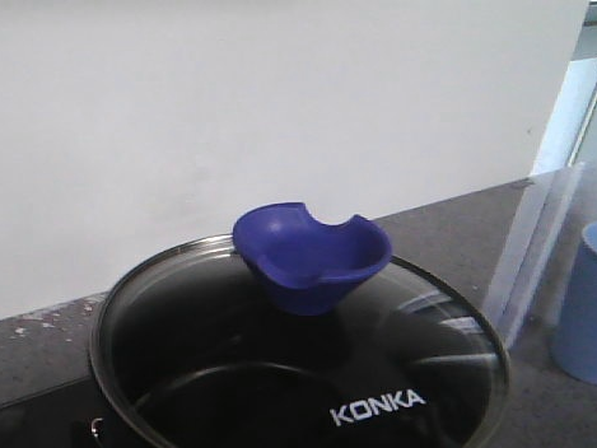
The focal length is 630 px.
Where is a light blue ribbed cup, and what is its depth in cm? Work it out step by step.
Location: (588, 340)
Edges: (587, 225), (587, 381)
Span in the image = 381 - 225 = 156 px
Actual span ≈ 11.8 cm
Distance from the camera = focal length · actual span / span in the image = 630 · 11.8 / 156 = 47.7 cm
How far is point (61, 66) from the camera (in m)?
0.428
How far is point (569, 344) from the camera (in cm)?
48.4
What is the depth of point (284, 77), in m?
0.536
